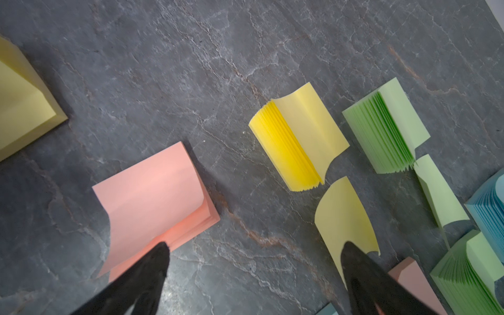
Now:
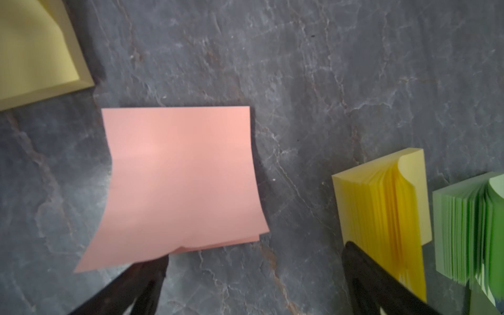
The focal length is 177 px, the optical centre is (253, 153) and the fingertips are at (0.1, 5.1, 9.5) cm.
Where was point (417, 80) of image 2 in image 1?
[291, 40]
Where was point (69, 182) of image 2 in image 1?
[64, 183]
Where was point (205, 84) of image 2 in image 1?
[137, 95]
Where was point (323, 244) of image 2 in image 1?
[261, 177]
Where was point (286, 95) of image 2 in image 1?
[194, 83]
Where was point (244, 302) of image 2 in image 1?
[210, 239]
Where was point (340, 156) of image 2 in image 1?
[250, 109]
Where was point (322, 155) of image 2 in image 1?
[235, 113]
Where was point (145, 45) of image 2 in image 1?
[93, 85]
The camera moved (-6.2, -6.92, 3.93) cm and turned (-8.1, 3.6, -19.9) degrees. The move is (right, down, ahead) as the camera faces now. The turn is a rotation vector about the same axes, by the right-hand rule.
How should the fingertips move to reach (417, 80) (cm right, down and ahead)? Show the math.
In image 1: (291, 40)
Lens distortion: small
Without the rotation = (291, 40) rotated by (8.1, -3.6, 19.9) degrees = (326, 25)
Disparity in x = 326 - 417 = -91 px
Pixels from centre = 326 - 253 = 73 px
Depth = (focal length * move right - pixels from centre * move ahead) / disparity = (177 * (-6.2) - 73 * 3.93) / (-91) = (-1097.4 - 286.89) / (-91) = -1384.29 / (-91) = 15.2 cm
Right of the camera ≈ 14.2 cm
Down from the camera ≈ -5.8 cm
From the fingertips = (right, down, depth) - fingertips = (14.2, -5.8, 15.2) - (0.1, 5.1, 9.5) = (14.1, -10.9, 5.7) cm
Between the fingers? no
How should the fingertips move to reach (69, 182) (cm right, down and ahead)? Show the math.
In image 1: (64, 183)
Lens distortion: small
Without the rotation = (64, 183) rotated by (8.1, -3.6, 19.9) degrees = (41, 86)
Disparity in y = 86 - 182 = -96 px
Pixels from centre = 86 - 153 = -67 px
Depth = (focal length * move down - pixels from centre * move ahead) / disparity = (177 * (-6.92) - (-67) * 3.93) / (-96) = (-1224.84 - (-263.31)) / (-96) = -961.53 / (-96) = 10.0 cm
Right of the camera = (x - centre x) * depth / focal length = (69 - 253) * 10.0 / 177 = -10.4 cm
Down from the camera = (y - centre y) * depth / focal length = (182 - 153) * 10.0 / 177 = 1.6 cm
From the fingertips = (right, down, depth) - fingertips = (-10.4, 1.6, 10.0) - (0.1, 5.1, 9.5) = (-10.5, -3.5, 0.5) cm
Between the fingers? no
